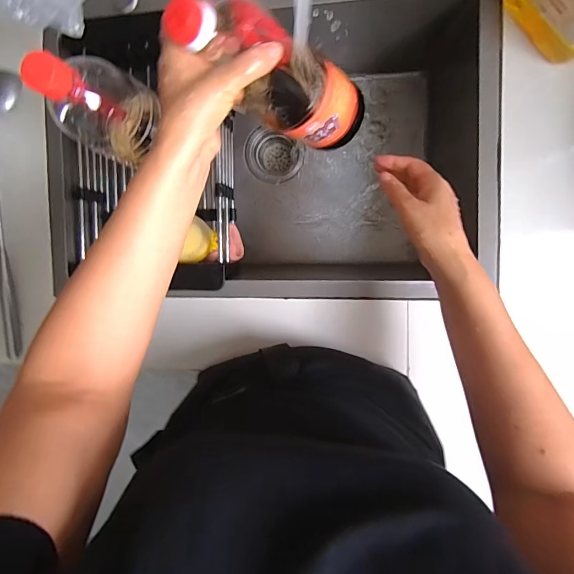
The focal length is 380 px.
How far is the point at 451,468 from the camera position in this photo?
0.451 m

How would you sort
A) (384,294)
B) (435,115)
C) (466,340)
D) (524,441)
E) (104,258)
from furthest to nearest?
(435,115) > (384,294) > (466,340) > (524,441) > (104,258)

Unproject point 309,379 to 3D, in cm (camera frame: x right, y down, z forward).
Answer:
(2.2, 8.9, 38.7)

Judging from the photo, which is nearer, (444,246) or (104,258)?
(104,258)

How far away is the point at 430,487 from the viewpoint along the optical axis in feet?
0.801

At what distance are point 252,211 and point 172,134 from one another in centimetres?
40.4

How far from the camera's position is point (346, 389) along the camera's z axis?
0.375 meters

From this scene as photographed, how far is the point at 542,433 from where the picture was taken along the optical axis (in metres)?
0.310

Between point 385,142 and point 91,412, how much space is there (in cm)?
60.2

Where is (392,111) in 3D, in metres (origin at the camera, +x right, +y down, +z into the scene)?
(0.183, -0.306, 0.648)

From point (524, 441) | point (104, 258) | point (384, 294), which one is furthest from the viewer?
point (384, 294)

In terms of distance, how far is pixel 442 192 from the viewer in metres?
0.375

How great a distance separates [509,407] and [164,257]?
30.5 centimetres

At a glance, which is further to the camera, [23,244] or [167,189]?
[23,244]

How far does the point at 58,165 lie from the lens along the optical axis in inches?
20.36

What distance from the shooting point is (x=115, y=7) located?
469mm

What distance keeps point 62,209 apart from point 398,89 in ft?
1.876

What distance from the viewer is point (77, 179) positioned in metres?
0.532

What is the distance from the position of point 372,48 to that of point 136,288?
640 mm

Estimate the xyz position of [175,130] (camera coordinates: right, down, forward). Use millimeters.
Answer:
(-87, -123, 287)

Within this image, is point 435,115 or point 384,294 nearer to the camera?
point 384,294

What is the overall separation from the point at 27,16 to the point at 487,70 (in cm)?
47.8

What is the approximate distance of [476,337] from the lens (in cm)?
34.4
